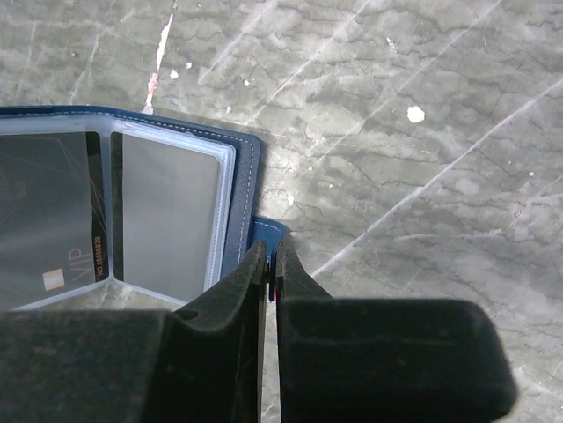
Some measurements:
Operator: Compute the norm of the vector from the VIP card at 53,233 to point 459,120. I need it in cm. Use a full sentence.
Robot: Between the VIP card at 53,233 and point 459,120, the distance is 19 cm.
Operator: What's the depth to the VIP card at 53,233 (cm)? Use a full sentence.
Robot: The z-distance from the camera to the VIP card at 53,233 is 16 cm.
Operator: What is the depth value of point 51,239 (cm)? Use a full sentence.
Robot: Point 51,239 has a depth from the camera of 17 cm.
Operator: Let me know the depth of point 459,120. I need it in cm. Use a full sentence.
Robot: In camera coordinates, point 459,120 has a depth of 14 cm.
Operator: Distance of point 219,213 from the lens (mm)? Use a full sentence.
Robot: Along the camera's viewing axis, point 219,213 is 172 mm out.
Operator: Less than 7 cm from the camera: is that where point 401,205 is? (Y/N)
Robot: N.
